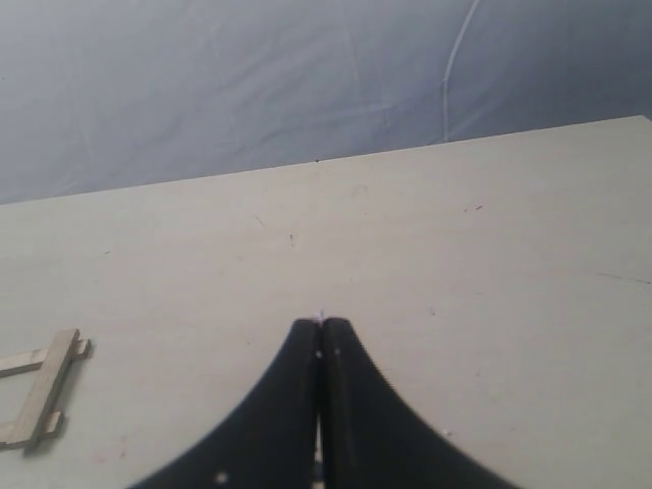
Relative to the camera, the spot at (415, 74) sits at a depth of 0.79 m.
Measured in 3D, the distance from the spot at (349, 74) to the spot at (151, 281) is 0.46 m.
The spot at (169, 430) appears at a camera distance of 0.35 m.
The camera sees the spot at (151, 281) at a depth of 0.51 m.
